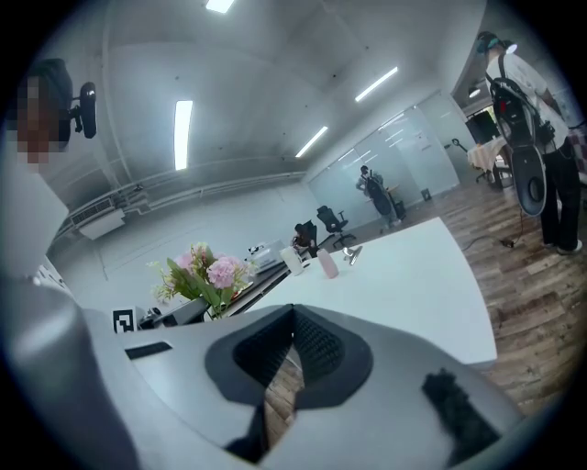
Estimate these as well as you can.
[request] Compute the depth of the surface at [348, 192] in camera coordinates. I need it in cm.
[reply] 434.4 cm.
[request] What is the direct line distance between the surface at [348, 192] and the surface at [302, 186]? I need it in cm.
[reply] 187.4 cm.
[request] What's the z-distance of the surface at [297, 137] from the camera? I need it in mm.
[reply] 4097 mm.
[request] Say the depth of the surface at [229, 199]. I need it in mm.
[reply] 3517 mm.
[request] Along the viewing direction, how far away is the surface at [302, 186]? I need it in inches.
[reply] 209.5 in.
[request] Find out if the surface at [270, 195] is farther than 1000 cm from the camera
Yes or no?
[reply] No.
